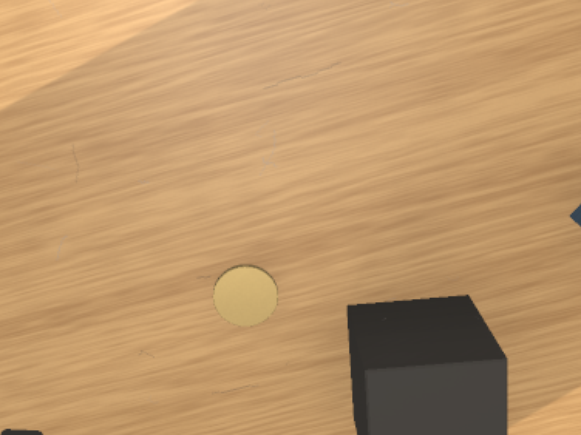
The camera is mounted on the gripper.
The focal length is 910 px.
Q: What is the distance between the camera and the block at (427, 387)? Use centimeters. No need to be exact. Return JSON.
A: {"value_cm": 23}
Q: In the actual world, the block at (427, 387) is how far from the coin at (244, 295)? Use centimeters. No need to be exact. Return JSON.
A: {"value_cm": 6}
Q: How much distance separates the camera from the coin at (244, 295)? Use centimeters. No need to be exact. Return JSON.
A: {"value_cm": 26}
